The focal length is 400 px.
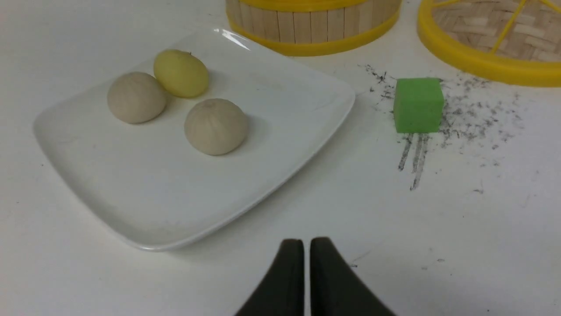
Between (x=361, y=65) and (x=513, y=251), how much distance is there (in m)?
0.244

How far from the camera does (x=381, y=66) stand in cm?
42.5

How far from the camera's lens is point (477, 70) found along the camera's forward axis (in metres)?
0.395

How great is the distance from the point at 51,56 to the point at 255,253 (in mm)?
398

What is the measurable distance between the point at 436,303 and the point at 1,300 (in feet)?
0.930

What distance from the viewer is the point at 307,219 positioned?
0.964ft

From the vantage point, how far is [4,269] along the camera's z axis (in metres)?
0.283

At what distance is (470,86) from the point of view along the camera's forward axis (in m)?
0.389

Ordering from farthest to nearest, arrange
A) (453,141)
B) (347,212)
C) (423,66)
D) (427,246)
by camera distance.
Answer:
(423,66) → (453,141) → (347,212) → (427,246)

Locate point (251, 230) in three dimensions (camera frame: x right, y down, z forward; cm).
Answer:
(-2.7, 4.8, 29.0)

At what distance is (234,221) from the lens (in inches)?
11.69

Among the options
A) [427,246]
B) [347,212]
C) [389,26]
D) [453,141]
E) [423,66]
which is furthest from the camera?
[389,26]

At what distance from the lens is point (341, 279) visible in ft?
0.294

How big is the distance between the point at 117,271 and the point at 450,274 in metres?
0.223

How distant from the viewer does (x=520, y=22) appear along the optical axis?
402 mm

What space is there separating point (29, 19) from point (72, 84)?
224 mm

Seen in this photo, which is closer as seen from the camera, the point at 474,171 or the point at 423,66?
the point at 474,171

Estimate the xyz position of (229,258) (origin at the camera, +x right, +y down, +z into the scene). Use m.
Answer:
(-0.041, 0.064, 0.275)

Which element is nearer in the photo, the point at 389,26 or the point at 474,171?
the point at 474,171

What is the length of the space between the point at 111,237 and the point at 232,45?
0.862 ft

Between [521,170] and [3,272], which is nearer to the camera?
[3,272]

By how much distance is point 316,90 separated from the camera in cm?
38.5

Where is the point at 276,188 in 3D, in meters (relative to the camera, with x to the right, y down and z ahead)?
(-0.009, 0.018, 0.297)
